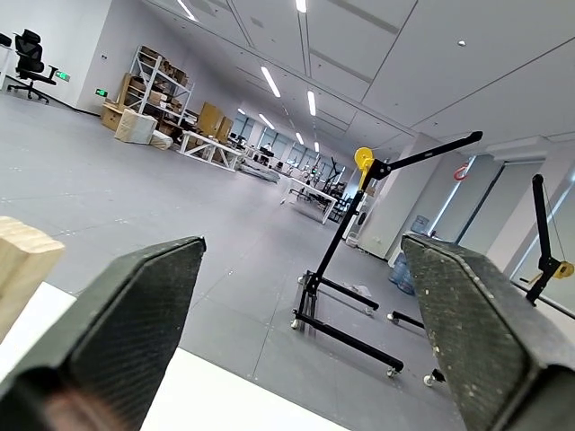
Find the depth of the point at [457, 282]. Measure in cm. Roughly is fine.
Answer:
7 cm.
How far away from the viewer does the point at [280, 408] sit? Measure in cm. Roughly is fine.
Answer:
39 cm.
What's the 3D distance the point at [95, 323] to the point at [280, 408]? Measure in cm. Roughly is fine.
Answer:
42 cm.
Please report the distance between the lens and the point at [463, 281]. Measure in cm. Roughly is fine.
Answer:
7 cm.
What distance separates the point at [467, 264] from the camera? Measure in cm. Roughly is fine.
Answer:
7 cm.
Estimate how far from the lens the point at [137, 287] is. Measure in cm. Roughly is fine.
Answer:
6 cm.
Estimate the distance between the camera and the point at [489, 409]. Measure in cm. Roughly is fine.
Answer:
6 cm.
